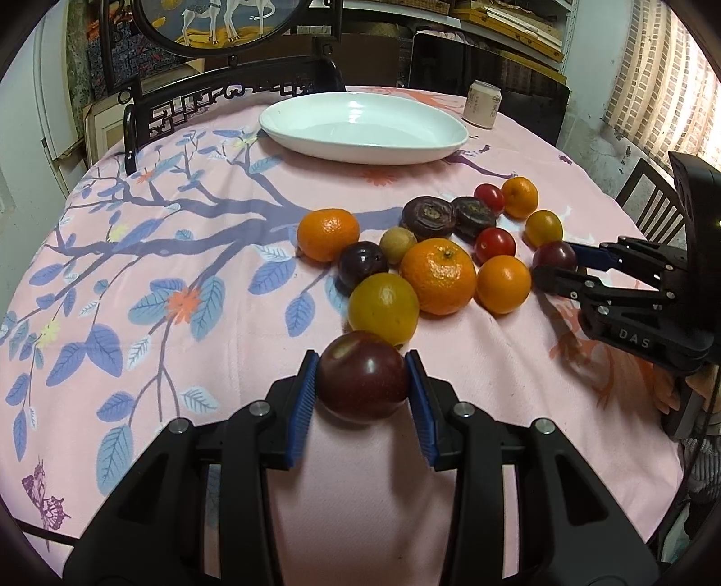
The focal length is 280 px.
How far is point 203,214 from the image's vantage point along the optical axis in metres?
0.198

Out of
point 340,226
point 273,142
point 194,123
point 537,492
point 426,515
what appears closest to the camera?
point 537,492

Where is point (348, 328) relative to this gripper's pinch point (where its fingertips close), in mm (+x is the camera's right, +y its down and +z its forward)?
(-6, -12, 18)

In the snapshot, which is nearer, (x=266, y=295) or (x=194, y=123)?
(x=266, y=295)

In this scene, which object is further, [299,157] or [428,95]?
[428,95]

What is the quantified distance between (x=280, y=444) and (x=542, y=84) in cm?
207.0

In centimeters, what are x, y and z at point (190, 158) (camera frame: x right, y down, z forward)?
(-20.4, -15.3, 26.2)

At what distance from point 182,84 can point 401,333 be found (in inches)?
18.01

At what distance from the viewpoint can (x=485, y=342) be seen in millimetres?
149

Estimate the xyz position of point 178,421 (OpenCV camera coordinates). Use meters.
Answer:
(-0.055, 0.041, 0.063)

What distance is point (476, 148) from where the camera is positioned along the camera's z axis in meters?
0.338

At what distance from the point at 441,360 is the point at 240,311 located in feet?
0.375

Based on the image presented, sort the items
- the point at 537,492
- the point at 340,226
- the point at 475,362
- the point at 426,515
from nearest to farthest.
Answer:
the point at 537,492
the point at 426,515
the point at 475,362
the point at 340,226

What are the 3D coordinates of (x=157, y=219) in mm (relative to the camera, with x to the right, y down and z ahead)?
(-181, -59, 194)

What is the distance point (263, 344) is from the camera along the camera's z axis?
5.37 inches

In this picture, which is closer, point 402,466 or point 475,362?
point 402,466

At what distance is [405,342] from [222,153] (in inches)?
11.35

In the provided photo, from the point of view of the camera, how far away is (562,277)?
153 millimetres

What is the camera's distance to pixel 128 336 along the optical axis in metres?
0.126

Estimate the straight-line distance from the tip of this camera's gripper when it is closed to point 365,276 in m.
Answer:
0.043

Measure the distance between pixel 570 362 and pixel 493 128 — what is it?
490mm

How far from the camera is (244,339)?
0.447 ft

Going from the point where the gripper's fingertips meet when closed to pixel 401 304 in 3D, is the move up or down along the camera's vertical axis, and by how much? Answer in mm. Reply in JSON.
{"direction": "up", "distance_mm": 26}

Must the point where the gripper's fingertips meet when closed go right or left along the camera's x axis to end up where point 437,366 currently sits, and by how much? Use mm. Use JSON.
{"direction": "right", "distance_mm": 41}

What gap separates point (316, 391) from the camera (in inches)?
4.18

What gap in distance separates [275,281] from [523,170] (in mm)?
363

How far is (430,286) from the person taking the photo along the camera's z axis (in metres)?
0.142
